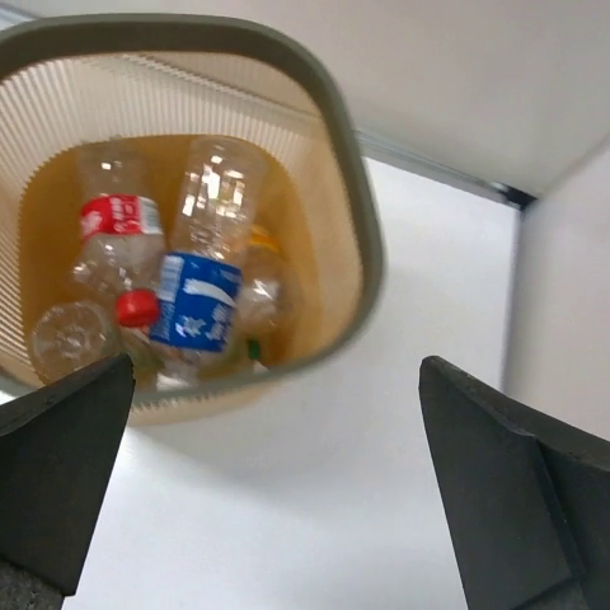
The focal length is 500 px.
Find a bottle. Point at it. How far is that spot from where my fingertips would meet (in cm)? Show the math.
Where the fingertips would meet: pixel (273, 365), depth ≈ 14.9 cm
Bottle: pixel (201, 278), depth ≈ 36.2 cm
Forward = object depth - fingertip depth = 36.2 - 14.9 = 21.3 cm
Right of the fingertips ≈ -6.1 cm
Down from the fingertips ≈ -3.5 cm
Total distance = √(forward² + right² + down²) = √(21.3² + (-6.1)² + (-3.5)²) = 22.4 cm
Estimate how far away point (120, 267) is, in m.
0.381
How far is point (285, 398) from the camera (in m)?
0.561
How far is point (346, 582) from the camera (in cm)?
50.6
